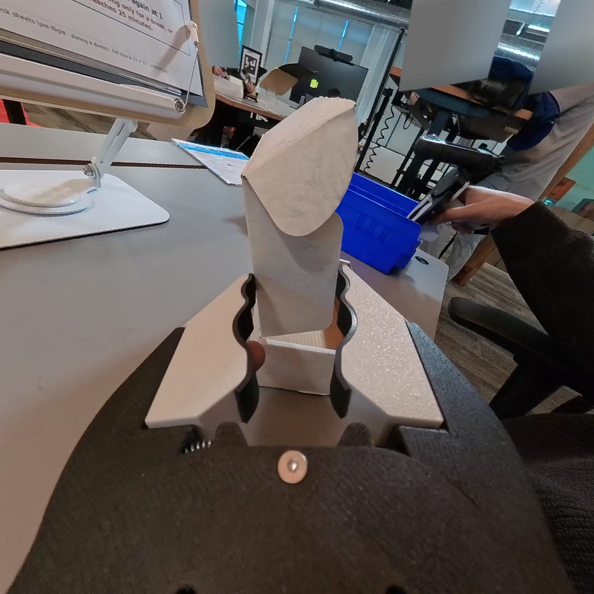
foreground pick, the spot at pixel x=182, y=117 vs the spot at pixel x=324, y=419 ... the spot at pixel x=324, y=419
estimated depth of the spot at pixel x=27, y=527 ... 0.111 metres
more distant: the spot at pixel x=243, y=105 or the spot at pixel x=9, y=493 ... the spot at pixel x=243, y=105
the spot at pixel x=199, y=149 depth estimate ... 0.676 metres
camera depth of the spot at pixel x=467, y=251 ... 1.999 metres
